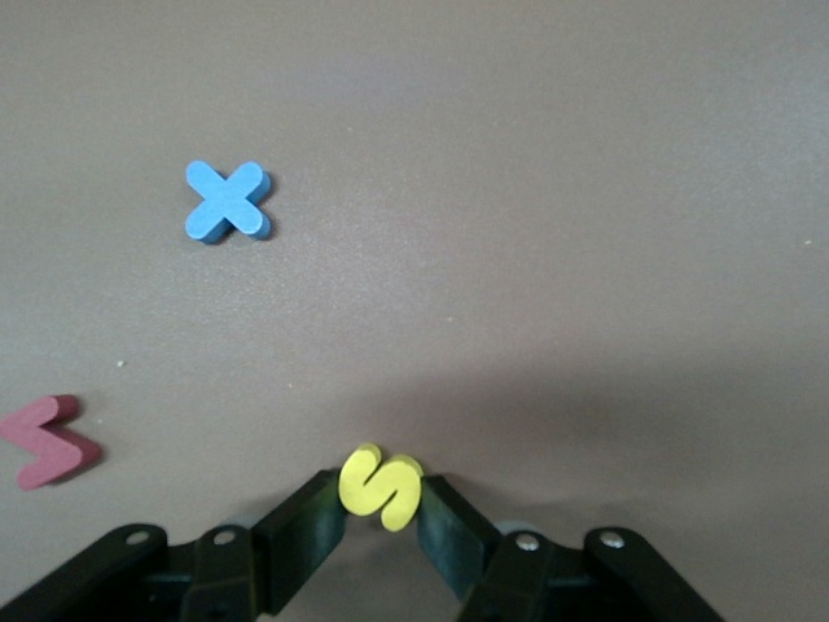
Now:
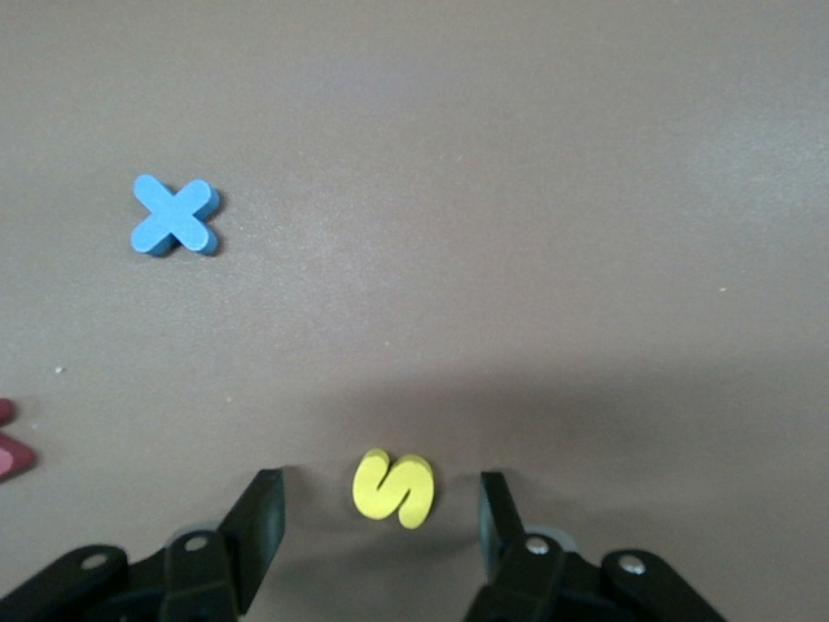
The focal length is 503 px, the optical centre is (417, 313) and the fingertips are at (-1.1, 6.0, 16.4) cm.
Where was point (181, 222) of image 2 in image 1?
[235, 206]
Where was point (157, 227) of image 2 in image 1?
[211, 212]
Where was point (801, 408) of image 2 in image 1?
out of view
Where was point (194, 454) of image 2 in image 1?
[259, 442]
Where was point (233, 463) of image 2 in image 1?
[299, 450]
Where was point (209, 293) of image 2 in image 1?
[264, 278]
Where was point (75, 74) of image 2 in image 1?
[122, 68]
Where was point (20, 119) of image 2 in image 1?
[71, 117]
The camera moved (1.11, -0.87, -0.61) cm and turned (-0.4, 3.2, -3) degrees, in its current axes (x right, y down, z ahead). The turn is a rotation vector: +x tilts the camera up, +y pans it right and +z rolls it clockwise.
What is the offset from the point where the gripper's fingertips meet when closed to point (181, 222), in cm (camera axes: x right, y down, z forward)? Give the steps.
Match in image 1: (235, 206)
Lens distortion: small
Without the rotation = (235, 206) rotated by (0.4, -3.2, 3) degrees = (208, 190)
Shift in y = 190 − 222 = -32 px
Pixels from centre = 190 − 313 = -123 px
Depth = (focal length × move down − pixels from centre × move ahead) ÷ shift = (503 × (-0.87) − (-123) × (-0.61)) ÷ (-32) = (-437.61 − 75.03) ÷ (-32) = -512.64 ÷ (-32) = 16.0 cm
Right of the camera = (x − centre x) × depth ÷ focal length = (181 − 417) × 16.0 ÷ 503 = -7.5 cm
Down from the camera = (y − centre y) × depth ÷ focal length = (222 − 313) × 16.0 ÷ 503 = -2.9 cm
Offset = (right, down, depth) − fingertips = (-7.5, -2.9, 16.0) − (-1.1, 6.0, 16.4) = (-6.4, -8.9, -0.4) cm
Between the fingers? no
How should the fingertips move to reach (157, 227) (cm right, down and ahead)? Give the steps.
Match in image 1: (211, 212)
Lens distortion: small
Without the rotation = (211, 212) rotated by (0.4, -3.2, 3) degrees = (183, 194)
Shift in y = 194 − 227 = -33 px
Pixels from centre = 194 − 313 = -119 px
Depth = (focal length × move down − pixels from centre × move ahead) ÷ shift = (503 × (-0.87) − (-119) × (-0.61)) ÷ (-33) = (-437.61 − 72.59) ÷ (-33) = -510.2 ÷ (-33) = 15.5 cm
Right of the camera = (x − centre x) × depth ÷ focal length = (157 − 417) × 15.5 ÷ 503 = -8.0 cm
Down from the camera = (y − centre y) × depth ÷ focal length = (227 − 313) × 15.5 ÷ 503 = -2.7 cm
Offset = (right, down, depth) − fingertips = (-8.0, -2.7, 15.5) − (-1.1, 6.0, 16.4) = (-6.9, -8.7, -0.9) cm
Between the fingers? no
